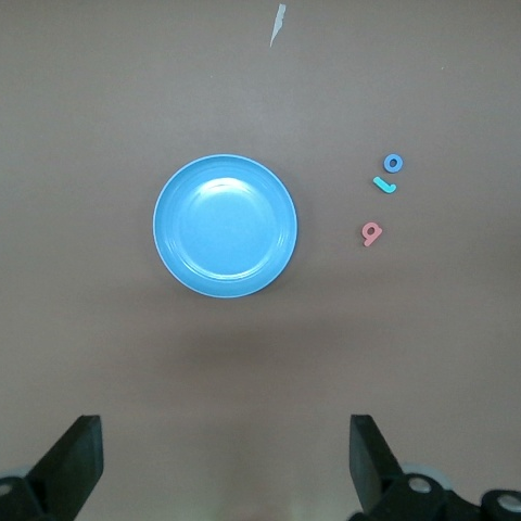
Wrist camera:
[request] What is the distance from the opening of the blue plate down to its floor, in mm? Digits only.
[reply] 18
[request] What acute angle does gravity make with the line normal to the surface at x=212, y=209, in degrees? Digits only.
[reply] 1
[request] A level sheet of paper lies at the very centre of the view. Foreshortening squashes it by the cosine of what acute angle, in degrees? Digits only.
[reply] 10
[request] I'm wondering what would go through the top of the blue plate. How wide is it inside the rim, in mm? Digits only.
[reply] 184
